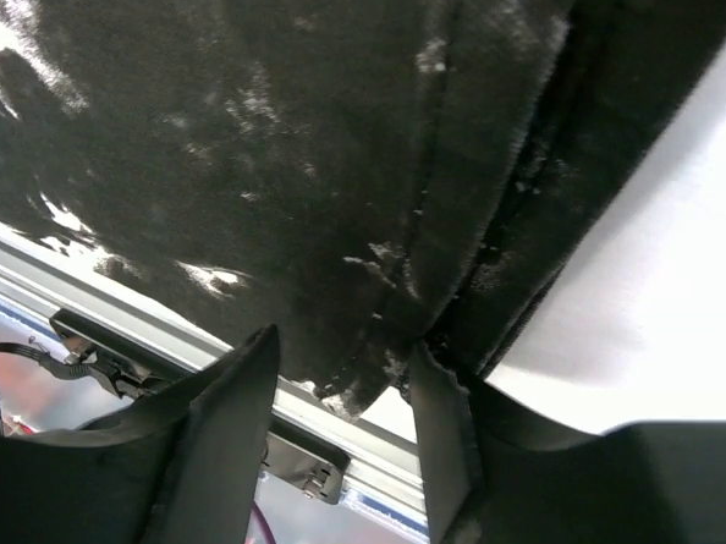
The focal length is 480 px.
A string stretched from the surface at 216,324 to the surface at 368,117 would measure 4.7 inches.
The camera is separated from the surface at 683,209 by 3.5 inches.
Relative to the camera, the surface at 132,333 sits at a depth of 10.9 inches.
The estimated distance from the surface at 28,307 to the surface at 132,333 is 3.9 inches.
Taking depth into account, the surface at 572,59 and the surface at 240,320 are 5.3 inches apart.
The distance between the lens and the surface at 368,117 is 3.5 inches.
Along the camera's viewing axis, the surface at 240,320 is 6.7 inches out.
